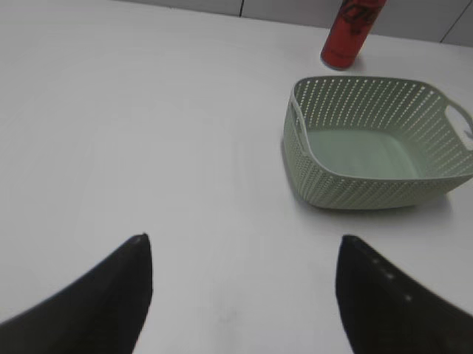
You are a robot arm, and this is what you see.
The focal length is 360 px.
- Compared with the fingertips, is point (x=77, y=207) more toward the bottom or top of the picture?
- top
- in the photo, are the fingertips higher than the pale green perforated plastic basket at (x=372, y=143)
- no
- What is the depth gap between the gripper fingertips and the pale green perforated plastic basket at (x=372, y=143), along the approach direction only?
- 39.1 centimetres
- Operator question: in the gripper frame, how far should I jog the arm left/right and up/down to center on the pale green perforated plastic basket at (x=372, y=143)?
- 18.3 centimetres right / 7.6 centimetres down
